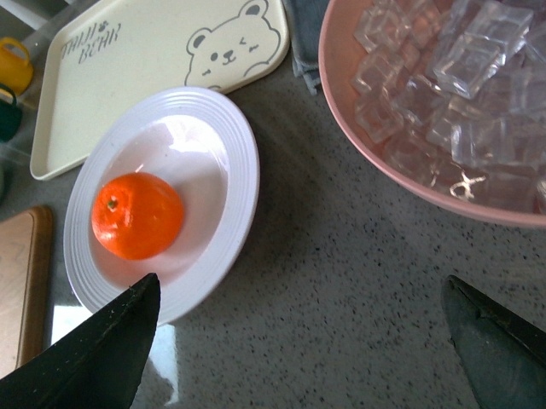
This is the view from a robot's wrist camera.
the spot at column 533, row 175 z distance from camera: 15.3 cm.
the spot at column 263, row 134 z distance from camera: 29.5 cm.
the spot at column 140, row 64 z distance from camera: 41.1 cm.
